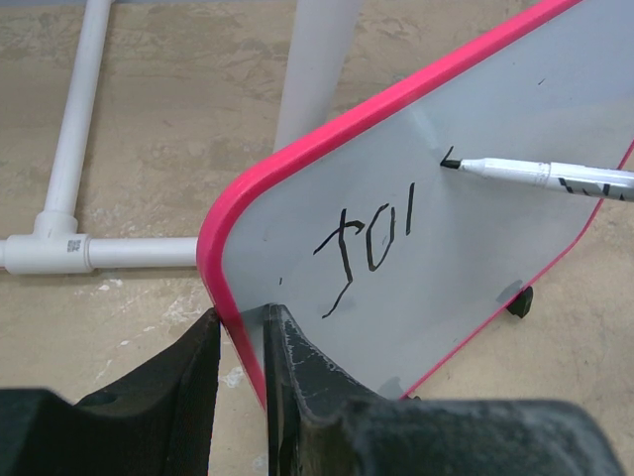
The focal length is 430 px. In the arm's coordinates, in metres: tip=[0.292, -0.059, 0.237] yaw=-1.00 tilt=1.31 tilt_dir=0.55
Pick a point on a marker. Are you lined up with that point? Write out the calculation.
Marker: at (621, 185)
Spot straight below the gripper: (248, 311)
Gap right in the image ~ 0.126 m
Gap up in the image ~ 0.038 m
Image right, in the arm's axes = (cos(yaw), sin(yaw)) = (cos(-1.00), sin(-1.00)) = (0.540, -0.841)
Image up, in the arm's axes = (-sin(yaw), cos(yaw)) = (0.841, 0.540)
Move = gap right * image right + gap up * image up = 0.126 * (0.540, -0.841) + 0.038 * (0.841, 0.540) = (0.100, -0.085) m
Target = tip + move = (0.292, -0.059) + (0.100, -0.085) = (0.392, -0.144) m
Distance to move = sqrt(0.100**2 + (-0.085)**2) = 0.131 m
Lined up (within 0.02 m)? 0.131 >= 0.02, so no
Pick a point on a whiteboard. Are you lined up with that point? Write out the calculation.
Whiteboard: at (543, 94)
Spot straight below the gripper: (248, 311)
Gap right in the image ~ 0.120 m
Gap up in the image ~ 0.088 m
Image right, in the arm's axes = (cos(yaw), sin(yaw)) = (cos(-1.00), sin(-1.00)) = (0.540, -0.841)
Image up, in the arm's axes = (-sin(yaw), cos(yaw)) = (0.841, 0.540)
Move = gap right * image right + gap up * image up = 0.120 * (0.540, -0.841) + 0.088 * (0.841, 0.540) = (0.139, -0.053) m
Target = tip + move = (0.292, -0.059) + (0.139, -0.053) = (0.431, -0.112) m
Distance to move = sqrt(0.139**2 + (-0.053)**2) = 0.149 m
Lined up (within 0.02 m)? 0.149 >= 0.02, so no
